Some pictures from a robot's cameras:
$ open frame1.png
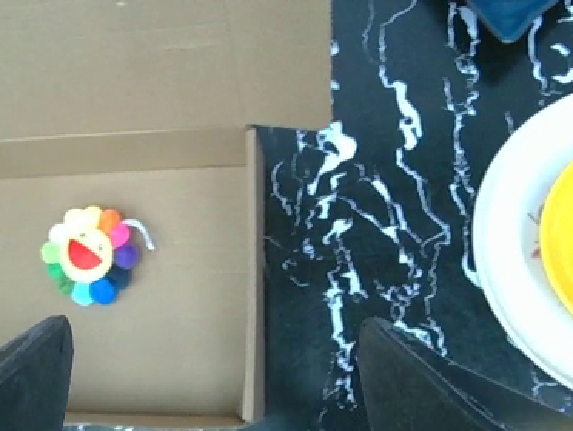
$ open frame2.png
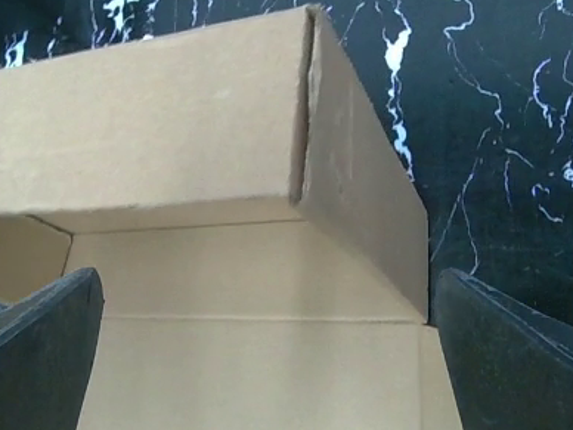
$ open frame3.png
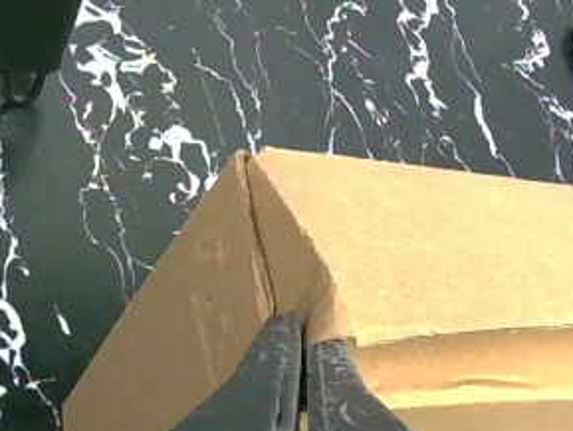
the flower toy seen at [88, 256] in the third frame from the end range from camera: 42 centimeters
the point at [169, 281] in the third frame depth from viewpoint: 20 centimeters
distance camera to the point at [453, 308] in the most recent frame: 15 centimeters
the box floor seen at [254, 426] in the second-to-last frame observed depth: 33 centimeters
